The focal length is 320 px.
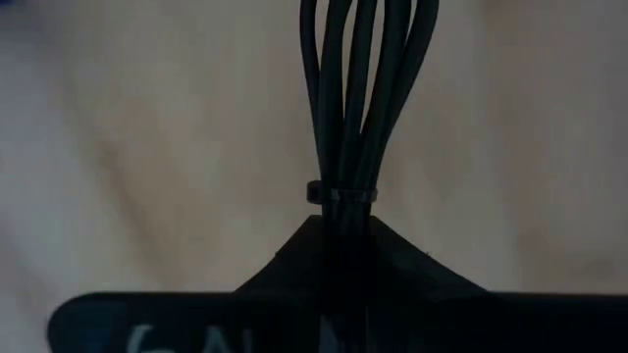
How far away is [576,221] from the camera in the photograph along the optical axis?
6.22 inches

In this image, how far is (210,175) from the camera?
0.515 ft

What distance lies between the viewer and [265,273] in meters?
0.068

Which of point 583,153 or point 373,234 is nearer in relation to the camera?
point 373,234

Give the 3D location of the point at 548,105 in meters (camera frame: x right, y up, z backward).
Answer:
(0.106, 0.034, -0.144)

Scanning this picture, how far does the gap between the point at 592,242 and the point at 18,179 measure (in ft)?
0.969

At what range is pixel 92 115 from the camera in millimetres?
151

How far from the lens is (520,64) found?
5.50 inches

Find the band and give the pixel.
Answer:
[342,192]

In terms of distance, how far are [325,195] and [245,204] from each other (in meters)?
0.081

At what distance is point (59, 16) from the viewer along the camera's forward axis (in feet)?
0.458

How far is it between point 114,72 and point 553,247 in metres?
0.232

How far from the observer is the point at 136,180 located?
0.159 m

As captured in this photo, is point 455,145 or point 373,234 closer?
point 373,234

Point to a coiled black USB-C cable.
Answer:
(358,88)

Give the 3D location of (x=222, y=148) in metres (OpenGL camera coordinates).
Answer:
(-0.045, 0.015, -0.153)

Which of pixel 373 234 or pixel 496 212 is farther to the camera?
pixel 496 212

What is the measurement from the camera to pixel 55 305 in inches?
7.09
